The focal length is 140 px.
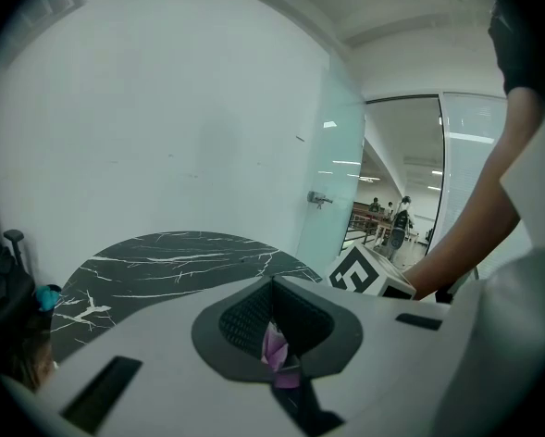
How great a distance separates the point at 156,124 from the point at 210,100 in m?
0.297

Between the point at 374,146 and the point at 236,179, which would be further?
the point at 374,146

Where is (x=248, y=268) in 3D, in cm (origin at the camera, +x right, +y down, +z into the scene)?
(-8.5, 18.0, 48.0)

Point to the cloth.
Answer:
[274, 348]

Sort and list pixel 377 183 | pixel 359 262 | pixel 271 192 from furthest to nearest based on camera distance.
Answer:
pixel 377 183, pixel 271 192, pixel 359 262

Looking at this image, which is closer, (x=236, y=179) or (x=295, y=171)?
(x=236, y=179)

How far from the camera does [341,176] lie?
4.431 feet

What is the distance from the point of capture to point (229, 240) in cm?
67.3

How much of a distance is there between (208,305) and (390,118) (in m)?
2.942

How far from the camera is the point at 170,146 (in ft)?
1.703

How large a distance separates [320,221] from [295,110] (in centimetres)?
95.7

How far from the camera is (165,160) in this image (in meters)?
0.523

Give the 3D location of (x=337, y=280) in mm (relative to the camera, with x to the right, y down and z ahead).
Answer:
(73, 72, 145)

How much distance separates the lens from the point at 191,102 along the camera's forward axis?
1.644 feet

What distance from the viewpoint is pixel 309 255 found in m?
1.270

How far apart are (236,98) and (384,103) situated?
180.6 centimetres

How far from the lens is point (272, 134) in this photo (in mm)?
807

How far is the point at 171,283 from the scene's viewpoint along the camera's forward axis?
1.017 feet
